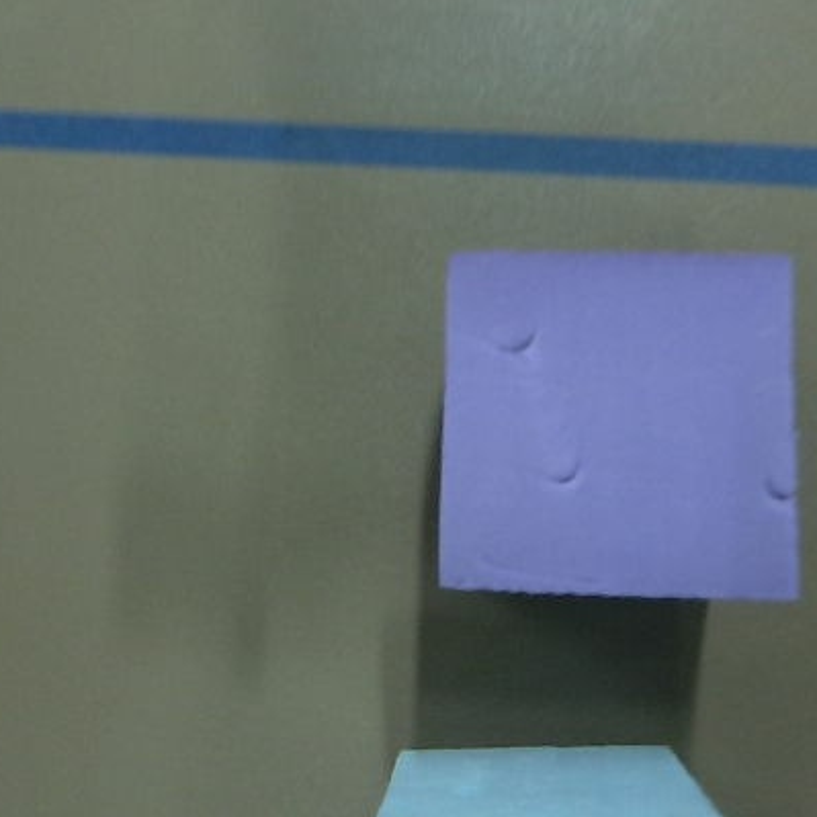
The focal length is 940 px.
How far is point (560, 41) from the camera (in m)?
0.27
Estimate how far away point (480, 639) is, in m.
0.24
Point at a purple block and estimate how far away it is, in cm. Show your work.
Position in the image: (621, 445)
Endpoints: (446, 422), (794, 427)
Span in pixels = sqrt((794 - 446)^2 + (427 - 422)^2) = 348 px
True span: about 6.7 cm
Depth = focal length * true span / span in pixels = 940 * 6.7 / 348 = 18.1 cm
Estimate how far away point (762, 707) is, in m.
0.24
